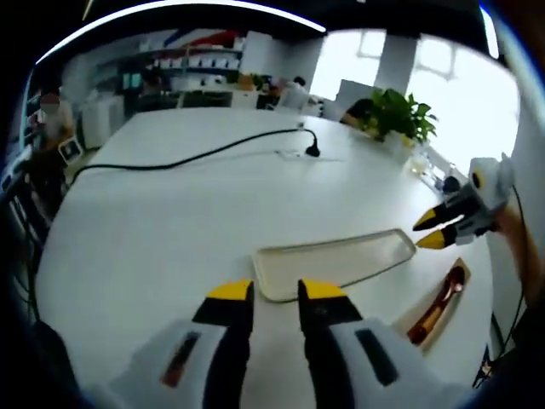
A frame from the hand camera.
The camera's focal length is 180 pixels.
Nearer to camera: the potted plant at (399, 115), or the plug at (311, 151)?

The closer one is the plug.

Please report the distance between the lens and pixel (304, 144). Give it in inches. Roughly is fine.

It's roughly 19in from the lens.

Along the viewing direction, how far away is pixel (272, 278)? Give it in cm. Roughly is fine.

About 15cm from the camera.

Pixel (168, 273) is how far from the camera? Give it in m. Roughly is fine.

0.12m or so.

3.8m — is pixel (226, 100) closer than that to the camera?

Yes

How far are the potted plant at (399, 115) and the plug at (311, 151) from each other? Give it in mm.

Straight line: 668mm.

